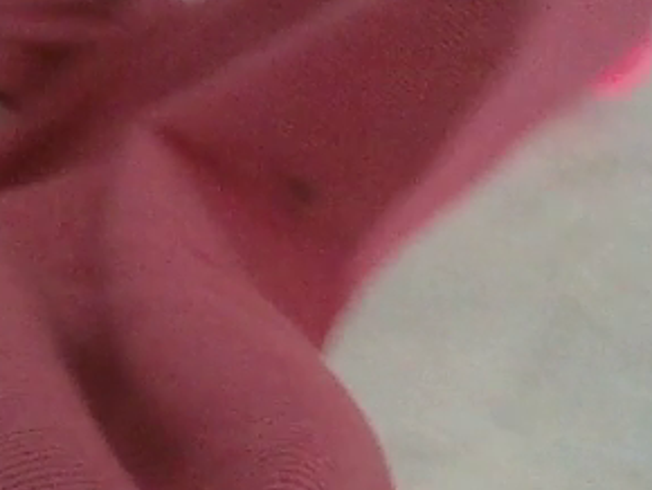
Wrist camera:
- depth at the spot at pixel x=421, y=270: 50.9 centimetres.
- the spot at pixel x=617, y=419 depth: 50.9 centimetres.
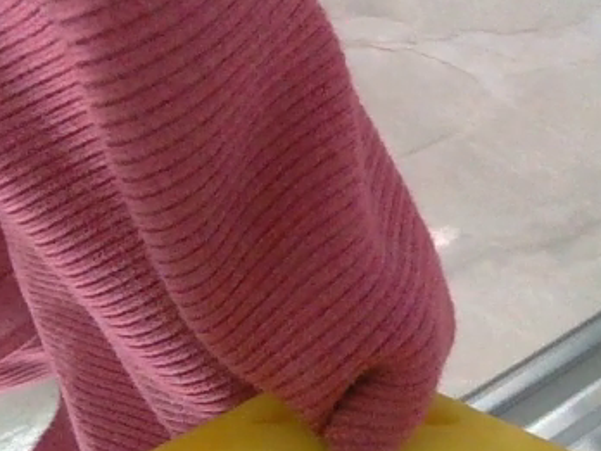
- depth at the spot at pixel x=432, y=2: 21.8 centimetres.
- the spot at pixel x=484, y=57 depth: 22.7 centimetres.
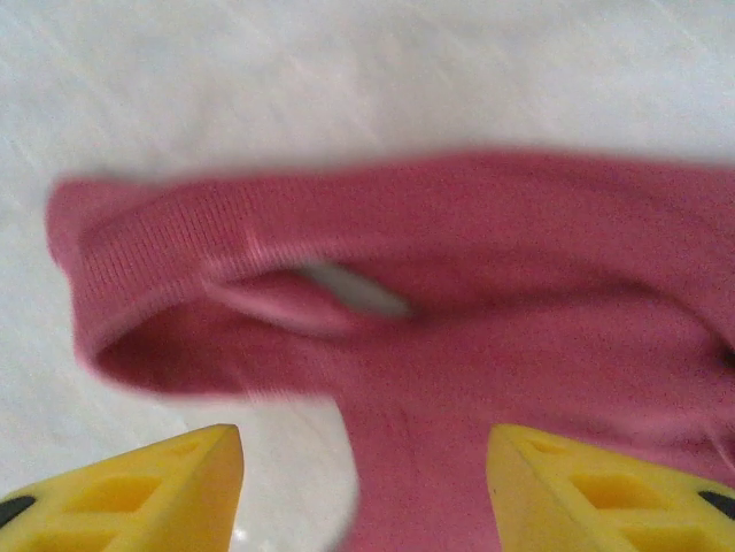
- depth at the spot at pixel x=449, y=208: 11.6 centimetres.
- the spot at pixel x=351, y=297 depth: 13.2 centimetres.
